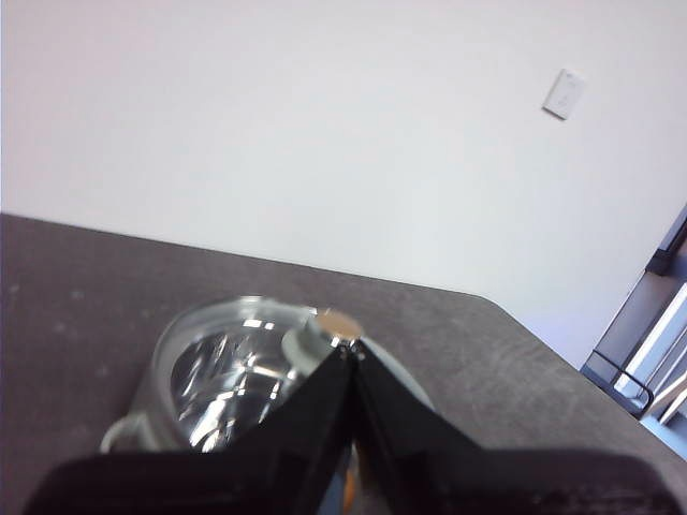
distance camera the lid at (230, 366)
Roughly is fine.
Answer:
Depth: 17 in.
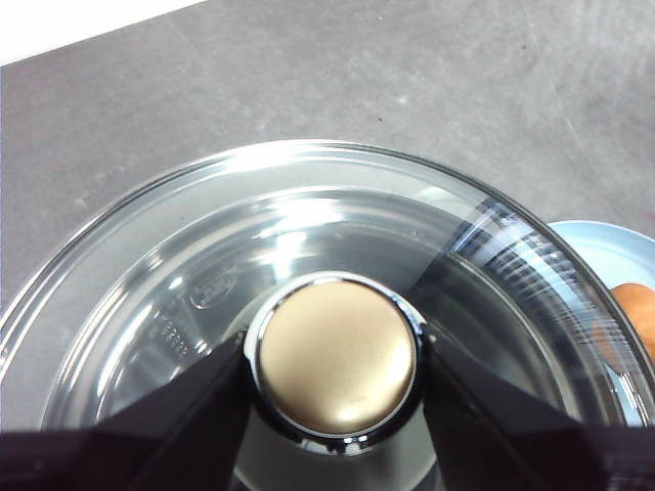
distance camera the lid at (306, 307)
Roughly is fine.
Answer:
Depth: 4 in.
